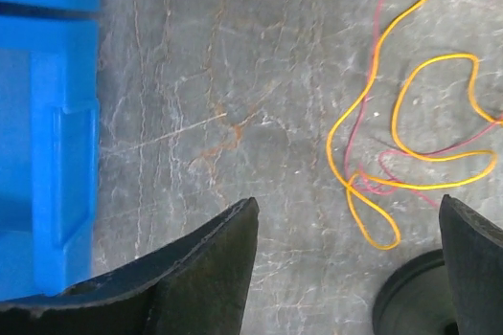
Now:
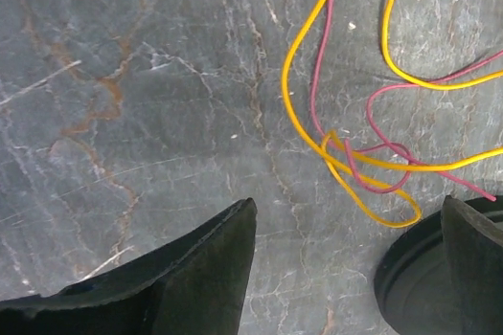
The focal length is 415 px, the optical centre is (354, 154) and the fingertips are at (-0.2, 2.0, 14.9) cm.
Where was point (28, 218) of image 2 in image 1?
[159, 208]
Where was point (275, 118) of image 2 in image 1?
[323, 164]
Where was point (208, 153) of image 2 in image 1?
[279, 181]
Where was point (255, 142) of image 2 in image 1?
[309, 178]
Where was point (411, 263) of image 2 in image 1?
[400, 289]
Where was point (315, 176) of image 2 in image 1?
[341, 209]
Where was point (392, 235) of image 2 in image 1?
[389, 269]
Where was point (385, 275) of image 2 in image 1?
[380, 300]
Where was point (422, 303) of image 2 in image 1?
[407, 328]
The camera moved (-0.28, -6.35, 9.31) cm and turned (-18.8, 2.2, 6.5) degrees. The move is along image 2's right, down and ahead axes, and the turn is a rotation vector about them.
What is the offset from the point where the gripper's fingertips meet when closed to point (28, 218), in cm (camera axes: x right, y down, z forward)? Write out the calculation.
Match in image 1: (159, 208)
Lens distortion: small
Without the rotation = (159, 208) rotated by (18.8, -2.2, -6.5) degrees = (138, 94)
Disparity in y = 94 - 218 = -124 px
Pixels from centre = 94 - 154 = -60 px
Depth = (focal length * move down - pixels from centre * move ahead) / disparity = (415 * (-6.35) - (-60) * 9.31) / (-124) = (-2635.25 - (-558.6)) / (-124) = -2076.65 / (-124) = 16.7 cm
Right of the camera ≈ -13.3 cm
Down from the camera ≈ 2.7 cm
From the fingertips = (right, down, depth) - fingertips = (-13.3, 2.7, 16.7) - (-0.2, 2.0, 14.9) = (-13.1, 0.7, 1.8) cm
Between the fingers? no
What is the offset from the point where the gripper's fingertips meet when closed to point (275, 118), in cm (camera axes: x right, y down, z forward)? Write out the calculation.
Match in image 1: (323, 164)
Lens distortion: small
Without the rotation = (323, 164) rotated by (18.8, -2.2, -6.5) degrees = (298, 29)
Disparity in y = 29 - 118 = -89 px
Pixels from centre = 29 - 154 = -125 px
Depth = (focal length * move down - pixels from centre * move ahead) / disparity = (415 * (-6.35) - (-125) * 9.31) / (-89) = (-2635.25 - (-1163.75)) / (-89) = -1471.5 / (-89) = 16.5 cm
Right of the camera = (x - centre x) * depth / focal length = (275 - 354) * 16.5 / 415 = -3.1 cm
Down from the camera = (y - centre y) * depth / focal length = (118 - 154) * 16.5 / 415 = -1.4 cm
From the fingertips = (right, down, depth) - fingertips = (-3.1, -1.4, 16.5) - (-0.2, 2.0, 14.9) = (-2.9, -3.4, 1.6) cm
Between the fingers? no
